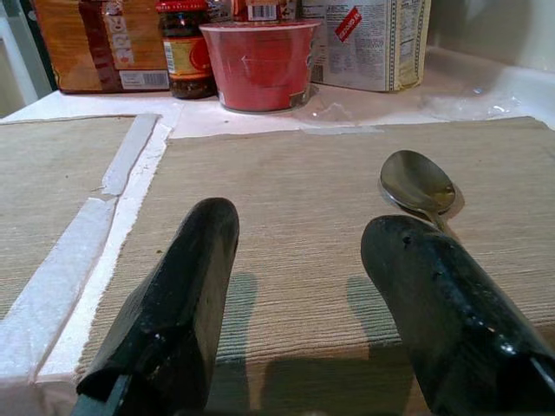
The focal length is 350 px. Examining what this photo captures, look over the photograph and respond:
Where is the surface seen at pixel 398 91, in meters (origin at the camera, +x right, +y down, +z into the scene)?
(0.155, -0.144, 0.443)

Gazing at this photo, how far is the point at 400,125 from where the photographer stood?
328mm

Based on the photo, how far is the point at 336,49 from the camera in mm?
453

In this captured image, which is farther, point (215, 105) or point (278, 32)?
point (215, 105)

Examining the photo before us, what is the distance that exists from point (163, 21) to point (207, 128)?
6.72 inches

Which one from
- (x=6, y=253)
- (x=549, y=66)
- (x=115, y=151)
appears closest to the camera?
(x=6, y=253)

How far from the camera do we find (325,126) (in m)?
0.337

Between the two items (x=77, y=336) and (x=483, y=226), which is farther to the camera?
(x=483, y=226)

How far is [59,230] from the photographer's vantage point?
0.643 feet

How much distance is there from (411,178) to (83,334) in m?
0.187

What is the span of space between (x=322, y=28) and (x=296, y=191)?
0.322 meters

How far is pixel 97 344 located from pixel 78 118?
33.1 centimetres

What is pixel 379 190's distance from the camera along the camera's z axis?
222 millimetres

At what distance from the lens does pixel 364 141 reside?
29.5cm

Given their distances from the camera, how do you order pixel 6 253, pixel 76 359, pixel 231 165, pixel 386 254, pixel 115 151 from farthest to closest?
pixel 115 151
pixel 231 165
pixel 6 253
pixel 76 359
pixel 386 254

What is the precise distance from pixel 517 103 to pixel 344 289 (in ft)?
1.081

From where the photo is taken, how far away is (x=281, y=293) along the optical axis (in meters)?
0.149

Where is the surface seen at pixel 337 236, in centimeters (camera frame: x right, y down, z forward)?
(3.1, 1.6, 18.2)

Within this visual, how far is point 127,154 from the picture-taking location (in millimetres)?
290

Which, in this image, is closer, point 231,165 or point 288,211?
point 288,211

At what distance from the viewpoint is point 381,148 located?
28.0 centimetres

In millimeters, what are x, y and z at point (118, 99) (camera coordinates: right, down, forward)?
(-215, -143, 470)

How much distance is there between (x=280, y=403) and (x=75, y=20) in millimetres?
515
